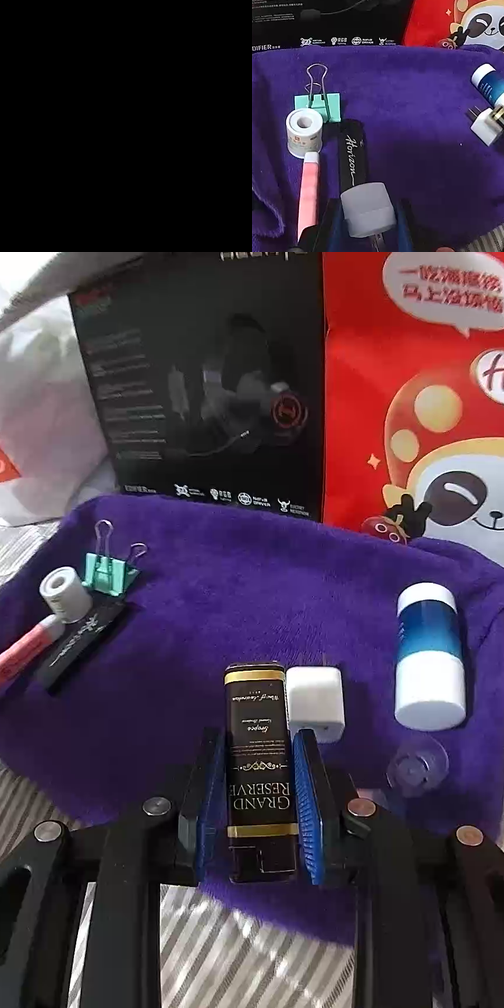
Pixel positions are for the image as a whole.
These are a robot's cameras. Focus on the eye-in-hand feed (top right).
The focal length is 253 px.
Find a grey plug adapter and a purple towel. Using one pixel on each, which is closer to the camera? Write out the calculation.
Grey plug adapter: pixel (368, 210), depth ≈ 10.9 cm
Purple towel: pixel (414, 103), depth ≈ 26.9 cm
Comparison: 10.9 < 26.9
Answer: grey plug adapter
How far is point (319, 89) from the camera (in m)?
0.252
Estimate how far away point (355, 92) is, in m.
0.262
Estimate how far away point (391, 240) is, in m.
0.171
